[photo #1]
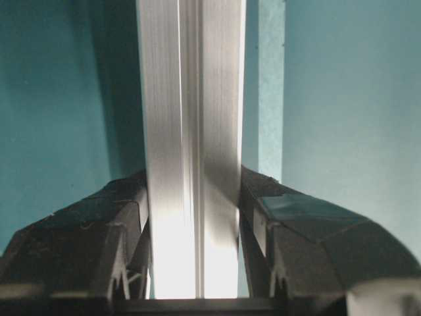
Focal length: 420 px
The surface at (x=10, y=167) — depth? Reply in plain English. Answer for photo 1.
The surface at (x=10, y=167) lies at roughly 215 millimetres from the camera.
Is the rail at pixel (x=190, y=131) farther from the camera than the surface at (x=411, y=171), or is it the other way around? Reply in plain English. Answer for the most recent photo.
Given the rail at pixel (x=190, y=131) and the surface at (x=411, y=171), the farther one from the lens is the surface at (x=411, y=171).
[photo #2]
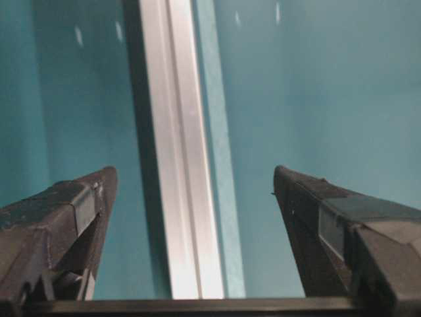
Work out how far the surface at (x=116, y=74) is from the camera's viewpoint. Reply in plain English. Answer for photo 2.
Looking through the camera, the surface at (x=116, y=74) is about 324 millimetres away.
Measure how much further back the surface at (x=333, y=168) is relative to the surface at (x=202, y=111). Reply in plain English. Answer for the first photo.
How much farther the surface at (x=333, y=168) is than the surface at (x=202, y=111) from the camera: 90 millimetres.
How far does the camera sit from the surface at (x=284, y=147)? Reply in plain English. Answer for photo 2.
The surface at (x=284, y=147) lies at roughly 314 millimetres from the camera.
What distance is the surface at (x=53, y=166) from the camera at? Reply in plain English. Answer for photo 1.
Judging by eye, the surface at (x=53, y=166) is 214 millimetres from the camera.
